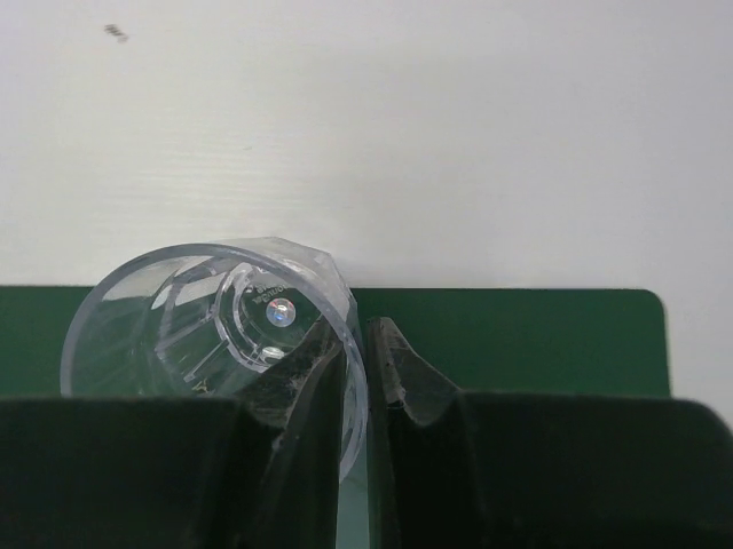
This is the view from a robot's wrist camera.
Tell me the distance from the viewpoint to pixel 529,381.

Maybe 24.1 cm.

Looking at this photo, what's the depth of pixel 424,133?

25.0 cm.

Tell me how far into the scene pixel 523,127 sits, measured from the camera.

The camera is 25.8 cm from pixel 523,127.

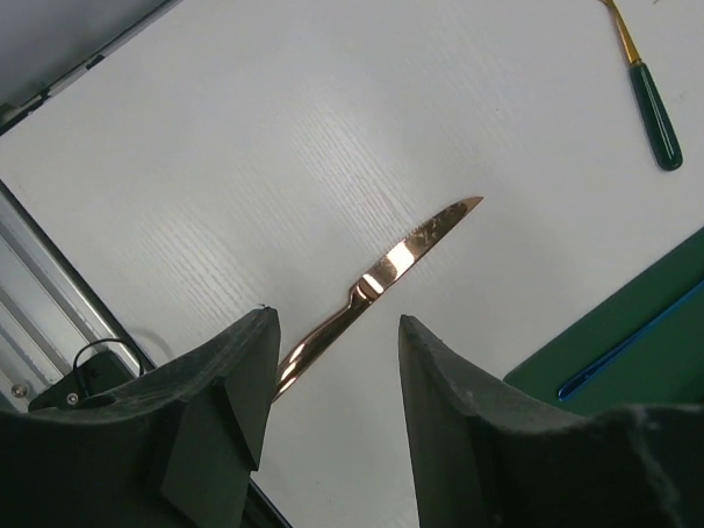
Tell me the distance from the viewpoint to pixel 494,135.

Maybe 33.2 cm.

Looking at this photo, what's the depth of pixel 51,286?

31.4 cm.

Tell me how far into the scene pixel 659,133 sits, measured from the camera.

The camera is 33.5 cm from pixel 659,133.

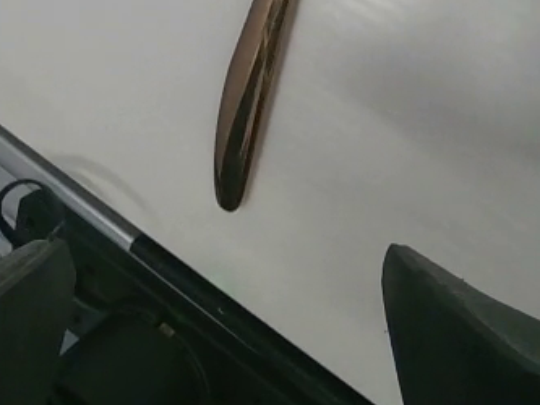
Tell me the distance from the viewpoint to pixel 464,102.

Maybe 19.0 cm.

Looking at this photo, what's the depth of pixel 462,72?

18.6 cm.

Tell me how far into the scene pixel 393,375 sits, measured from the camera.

The camera is 25.0 cm from pixel 393,375.

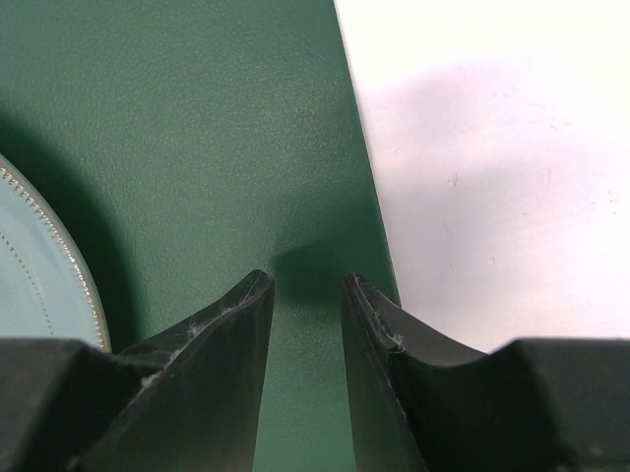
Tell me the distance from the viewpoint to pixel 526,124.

Maybe 15.0 cm.

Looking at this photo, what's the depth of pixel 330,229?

16.2 cm.

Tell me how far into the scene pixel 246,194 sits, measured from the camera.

The camera is 16.1 cm from pixel 246,194.

